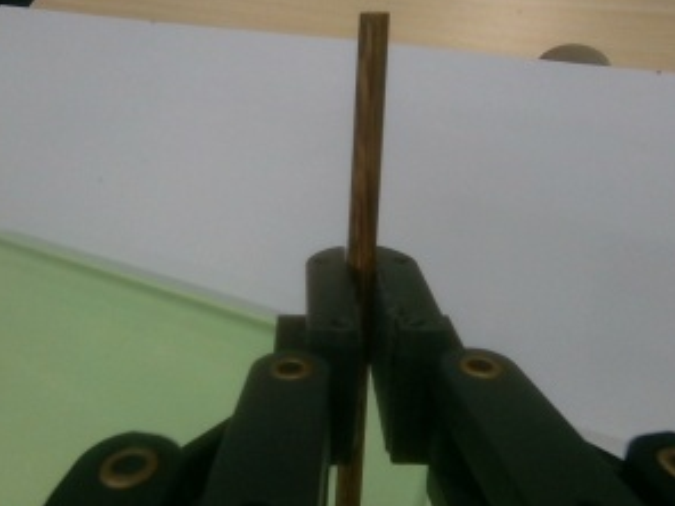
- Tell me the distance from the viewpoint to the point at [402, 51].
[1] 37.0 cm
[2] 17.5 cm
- 1
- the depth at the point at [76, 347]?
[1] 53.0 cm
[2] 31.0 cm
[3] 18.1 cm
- 2
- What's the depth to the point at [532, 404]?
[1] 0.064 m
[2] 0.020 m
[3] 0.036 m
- 1
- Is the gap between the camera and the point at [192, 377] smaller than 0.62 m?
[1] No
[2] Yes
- 2
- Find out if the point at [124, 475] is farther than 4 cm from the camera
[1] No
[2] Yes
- 2
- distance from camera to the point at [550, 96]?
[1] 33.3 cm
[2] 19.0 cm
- 1
